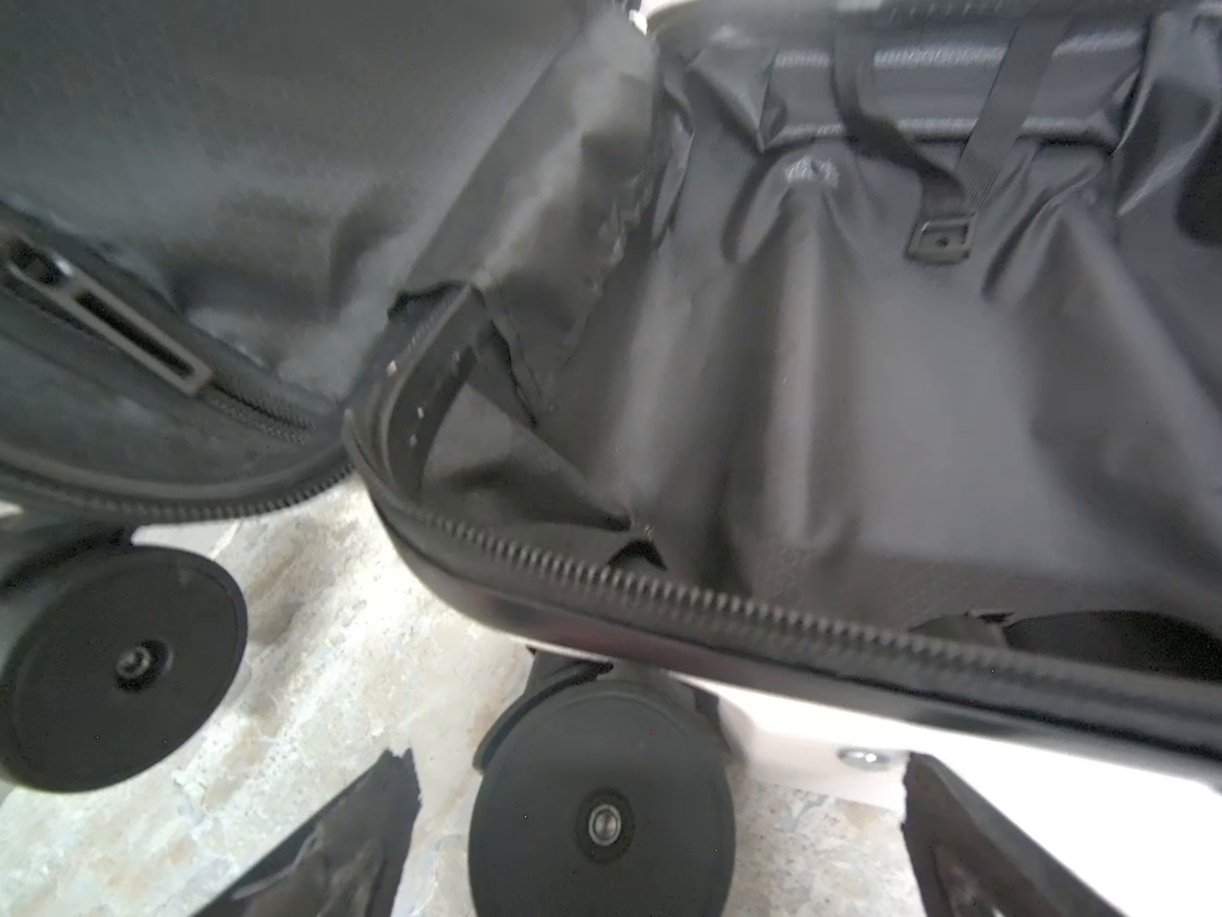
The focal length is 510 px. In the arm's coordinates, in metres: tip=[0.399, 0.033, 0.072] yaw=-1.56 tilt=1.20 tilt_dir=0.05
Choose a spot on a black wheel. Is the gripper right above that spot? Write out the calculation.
Black wheel: at (607, 819)
Spot straight below the gripper: (661, 808)
Gap right in the picture ≈ -0.011 m
Gap up in the picture ≈ -0.002 m
Picture right, in the arm's axes = (cos(yaw), sin(yaw)) = (cos(-1.56), sin(-1.56)) = (0.011, -1.000)
Picture up, in the arm's axes = (-sin(yaw), cos(yaw)) = (1.000, 0.011)
Move = gap right × picture right + gap up × picture up = -0.011 × (0.011, -1.000) + (-0.002) × (1.000, 0.011) = (-0.002, 0.011) m
Goal = tip + move = (0.399, 0.033) + (-0.002, 0.011) = (0.397, 0.044) m
Distance to move = √((-0.002)² + 0.011²) = 0.011 m
Lined up (within 0.02 m)? 0.011 < 0.02, so yes
